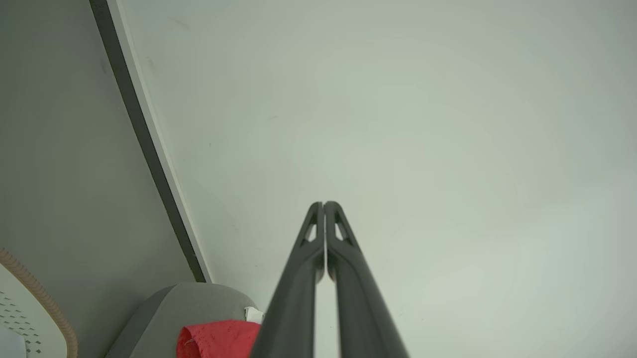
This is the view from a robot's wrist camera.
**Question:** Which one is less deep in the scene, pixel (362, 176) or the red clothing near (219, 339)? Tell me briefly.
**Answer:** The red clothing near (219, 339), I think.

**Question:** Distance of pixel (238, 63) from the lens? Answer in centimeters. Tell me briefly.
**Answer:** It's about 55.4 centimetres away.

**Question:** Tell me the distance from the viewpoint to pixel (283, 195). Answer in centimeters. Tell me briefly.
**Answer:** The camera is 73.6 centimetres from pixel (283, 195).

